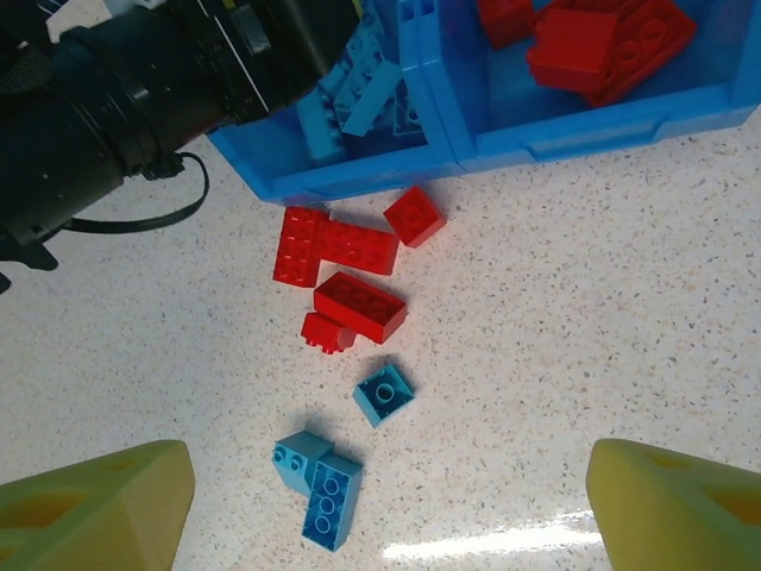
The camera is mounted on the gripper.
<question>Is the width of the square blue lego at (384, 393) above 0.017 metres?
[A] No
[B] Yes</question>
<answer>B</answer>
<question>In this picture, how far from the camera is the square blue lego at (384, 393)?
[A] 0.618 metres
[B] 0.349 metres
[C] 0.197 metres</question>
<answer>B</answer>
<question>Now find how far the square blue lego at (384, 393) is from the small red lego at (321, 332).
[A] 0.042 metres
[B] 0.066 metres</question>
<answer>B</answer>
<question>Report the depth value at the small red lego at (321, 332).
[A] 1.122 metres
[B] 0.628 metres
[C] 0.352 metres
[D] 0.197 metres</question>
<answer>C</answer>
